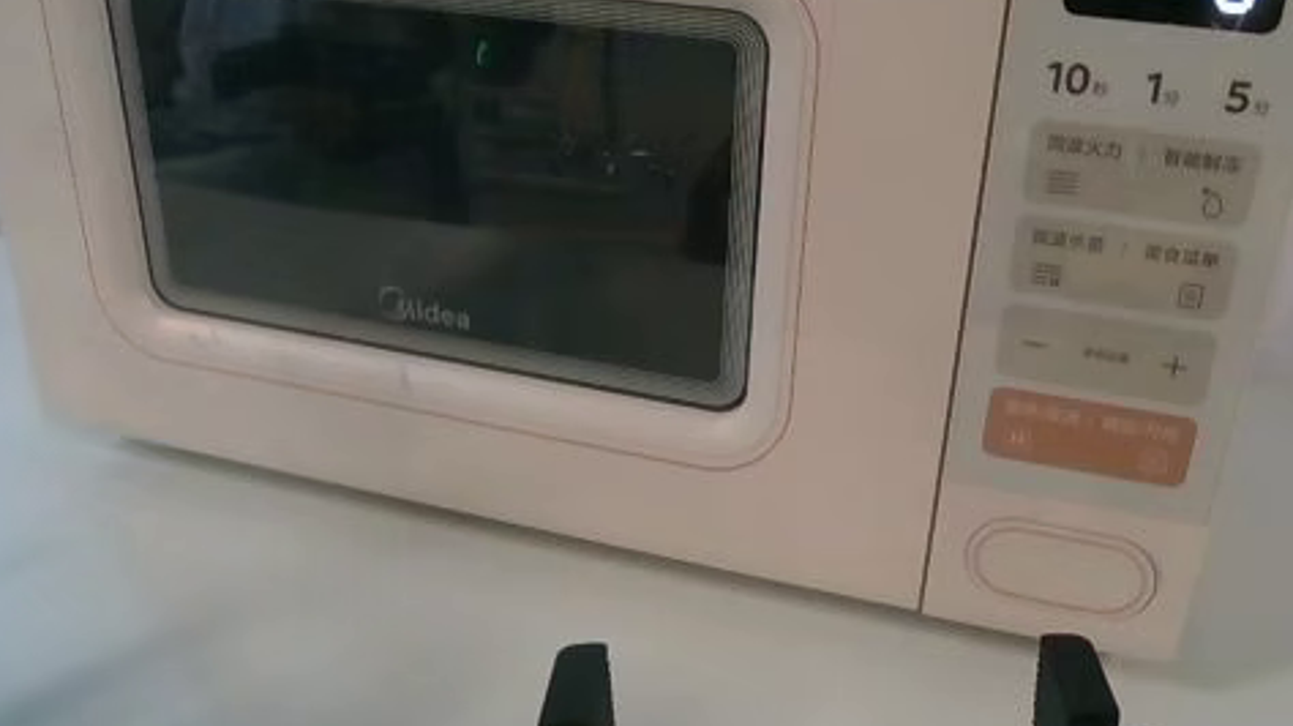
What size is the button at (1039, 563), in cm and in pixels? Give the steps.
Actual span: about 5.7 cm
Edges: (967, 549), (1154, 587)
Span in pixels = sqrt((1154 - 967)^2 + (587 - 549)^2) = 191 px
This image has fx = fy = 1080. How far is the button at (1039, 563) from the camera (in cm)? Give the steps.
Distance = focal length * actual span / span in pixels = 1080 * 5.7 / 191 = 32.2 cm
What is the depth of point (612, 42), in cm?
31.1
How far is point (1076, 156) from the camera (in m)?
0.285
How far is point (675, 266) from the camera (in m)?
0.335
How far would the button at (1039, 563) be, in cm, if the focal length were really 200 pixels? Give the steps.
Distance = focal length * actual span / span in pixels = 200 * 5.7 / 191 = 6.0 cm
